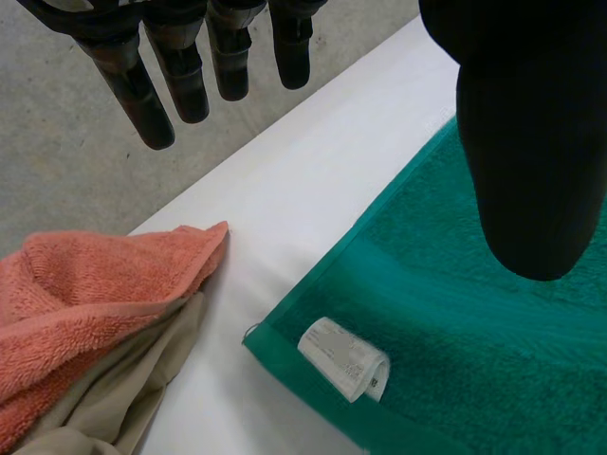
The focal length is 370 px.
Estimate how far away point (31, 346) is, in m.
0.186
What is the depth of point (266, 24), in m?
0.663
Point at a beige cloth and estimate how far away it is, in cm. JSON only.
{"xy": [113, 408], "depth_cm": 21.8}
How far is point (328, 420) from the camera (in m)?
0.182
